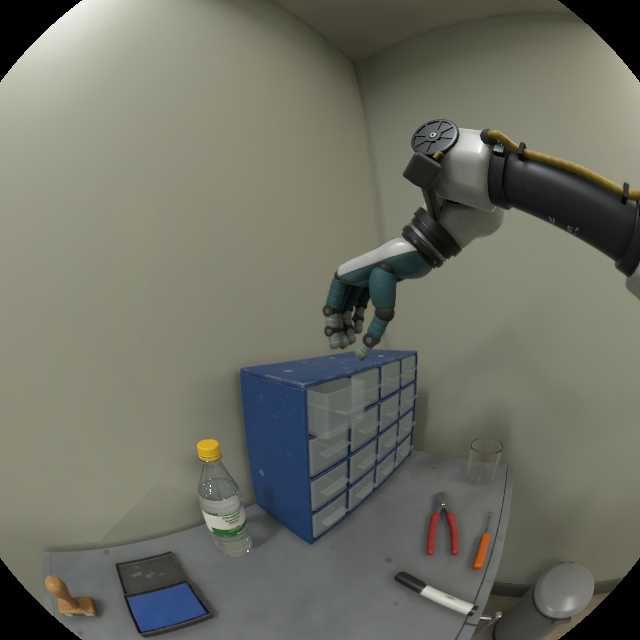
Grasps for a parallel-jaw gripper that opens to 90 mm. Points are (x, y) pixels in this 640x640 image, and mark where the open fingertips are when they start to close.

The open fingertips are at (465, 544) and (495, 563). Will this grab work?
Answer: Yes

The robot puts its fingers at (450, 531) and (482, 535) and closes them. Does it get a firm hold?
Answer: No

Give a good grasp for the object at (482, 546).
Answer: [[469, 552], [490, 554]]

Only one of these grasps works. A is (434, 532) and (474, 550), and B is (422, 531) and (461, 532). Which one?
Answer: B

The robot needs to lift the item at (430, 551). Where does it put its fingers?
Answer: [[423, 521], [460, 521]]

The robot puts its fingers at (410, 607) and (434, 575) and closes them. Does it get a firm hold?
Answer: Yes

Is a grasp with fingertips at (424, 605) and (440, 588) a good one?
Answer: Yes

